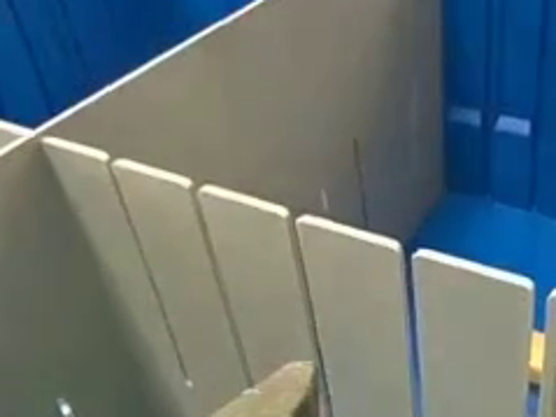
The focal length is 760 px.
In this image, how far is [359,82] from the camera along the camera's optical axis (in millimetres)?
313

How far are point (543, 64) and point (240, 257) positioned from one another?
0.225 m

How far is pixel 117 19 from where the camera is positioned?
42.5 cm

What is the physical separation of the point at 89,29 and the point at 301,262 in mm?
285

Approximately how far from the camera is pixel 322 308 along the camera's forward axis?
17.2 centimetres

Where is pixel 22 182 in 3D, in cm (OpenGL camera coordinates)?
(-6.5, 0.6, -20.6)

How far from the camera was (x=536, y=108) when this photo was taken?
1.169ft

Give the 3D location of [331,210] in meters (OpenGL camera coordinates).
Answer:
(0.023, -0.001, -0.306)

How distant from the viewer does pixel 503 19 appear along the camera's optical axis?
346 mm

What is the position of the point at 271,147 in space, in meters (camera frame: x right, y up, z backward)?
(-0.001, 0.021, -0.277)

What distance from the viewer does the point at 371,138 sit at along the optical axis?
32.0 cm

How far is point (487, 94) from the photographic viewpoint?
1.220 ft

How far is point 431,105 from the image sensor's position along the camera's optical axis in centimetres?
36.5

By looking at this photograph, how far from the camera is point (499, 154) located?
385 mm
